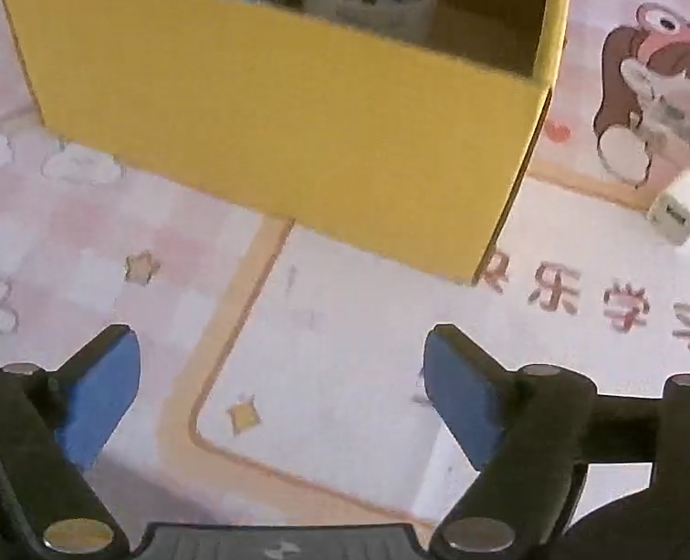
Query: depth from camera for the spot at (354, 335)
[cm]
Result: 29.1 cm.
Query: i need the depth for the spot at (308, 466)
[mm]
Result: It's roughly 258 mm from the lens.
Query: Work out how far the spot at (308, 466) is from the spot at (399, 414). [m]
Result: Looks like 0.043 m.
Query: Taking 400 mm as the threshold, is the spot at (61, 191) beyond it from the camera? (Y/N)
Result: N
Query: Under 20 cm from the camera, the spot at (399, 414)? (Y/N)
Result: N
